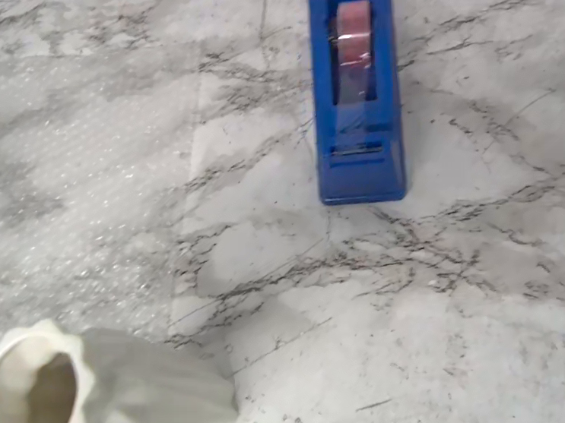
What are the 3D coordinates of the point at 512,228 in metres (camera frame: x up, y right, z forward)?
(-0.011, 0.153, 0.354)

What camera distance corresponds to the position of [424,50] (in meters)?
0.42

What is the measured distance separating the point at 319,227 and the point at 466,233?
102mm

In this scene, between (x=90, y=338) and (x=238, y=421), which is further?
(x=238, y=421)

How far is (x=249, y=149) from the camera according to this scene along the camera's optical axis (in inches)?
16.41

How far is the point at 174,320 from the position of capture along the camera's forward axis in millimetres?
378

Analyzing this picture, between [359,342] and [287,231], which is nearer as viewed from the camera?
[359,342]

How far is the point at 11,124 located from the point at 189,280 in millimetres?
249

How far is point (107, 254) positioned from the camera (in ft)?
1.34

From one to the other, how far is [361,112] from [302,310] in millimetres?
134

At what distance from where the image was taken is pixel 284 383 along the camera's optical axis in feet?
1.14

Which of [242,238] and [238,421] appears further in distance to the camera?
[242,238]

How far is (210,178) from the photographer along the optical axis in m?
0.41

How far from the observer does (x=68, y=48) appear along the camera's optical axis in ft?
1.64

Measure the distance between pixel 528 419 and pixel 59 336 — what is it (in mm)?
272

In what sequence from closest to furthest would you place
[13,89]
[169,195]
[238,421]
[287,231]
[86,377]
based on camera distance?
[86,377], [238,421], [287,231], [169,195], [13,89]

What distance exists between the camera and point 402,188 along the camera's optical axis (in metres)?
0.36

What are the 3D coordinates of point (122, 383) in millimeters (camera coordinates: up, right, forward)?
(-66, -66, 204)

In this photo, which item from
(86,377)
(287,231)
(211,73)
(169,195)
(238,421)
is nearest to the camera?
(86,377)

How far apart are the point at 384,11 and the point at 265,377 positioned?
0.815 ft

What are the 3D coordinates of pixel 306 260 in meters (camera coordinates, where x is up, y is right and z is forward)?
(-0.033, 0.016, 0.374)

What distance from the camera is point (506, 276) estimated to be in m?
0.34

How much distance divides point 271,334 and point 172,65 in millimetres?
249
